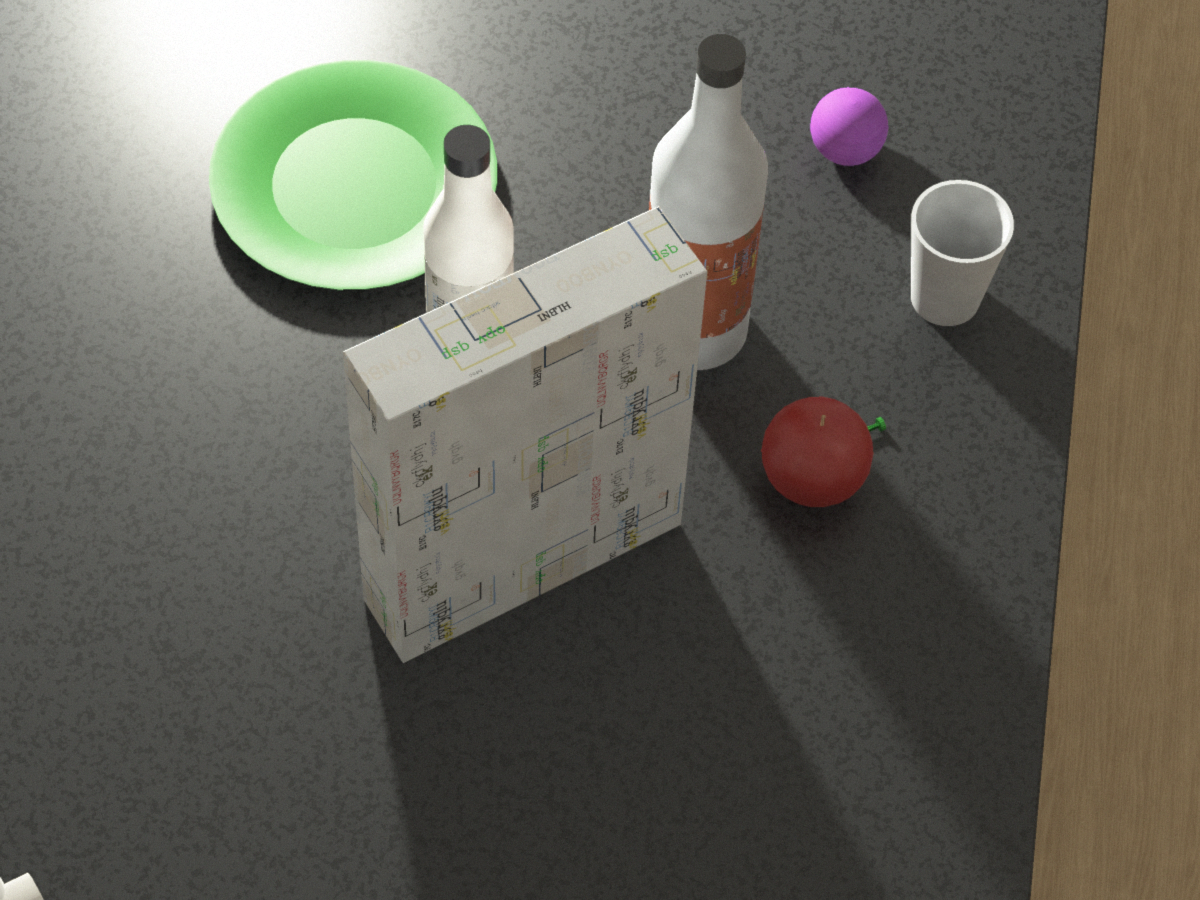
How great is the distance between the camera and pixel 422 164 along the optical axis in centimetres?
211.0

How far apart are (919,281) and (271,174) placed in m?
0.478

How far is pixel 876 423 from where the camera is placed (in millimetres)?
2000

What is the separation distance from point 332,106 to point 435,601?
1.504ft

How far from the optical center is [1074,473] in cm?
289.4

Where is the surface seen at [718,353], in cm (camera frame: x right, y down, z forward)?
(8.3, -6.8, 201.4)

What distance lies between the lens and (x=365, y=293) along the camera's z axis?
2.053 m

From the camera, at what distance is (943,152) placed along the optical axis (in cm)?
213.5

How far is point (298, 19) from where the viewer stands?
2.185 meters

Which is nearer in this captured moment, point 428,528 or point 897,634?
point 428,528

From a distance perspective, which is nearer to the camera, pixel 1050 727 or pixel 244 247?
pixel 244 247

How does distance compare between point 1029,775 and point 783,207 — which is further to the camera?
point 783,207

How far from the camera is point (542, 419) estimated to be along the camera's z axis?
1.740 metres

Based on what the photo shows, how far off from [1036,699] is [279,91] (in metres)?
0.716

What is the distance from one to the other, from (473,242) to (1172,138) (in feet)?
4.714

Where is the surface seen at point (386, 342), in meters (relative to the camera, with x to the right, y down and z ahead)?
(-0.124, -0.062, 1.672)

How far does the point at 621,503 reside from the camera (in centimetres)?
188.5

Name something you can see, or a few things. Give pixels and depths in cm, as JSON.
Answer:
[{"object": "plate", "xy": [337, 171], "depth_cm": 210.5}, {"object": "cup", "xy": [956, 249], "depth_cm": 205.6}]
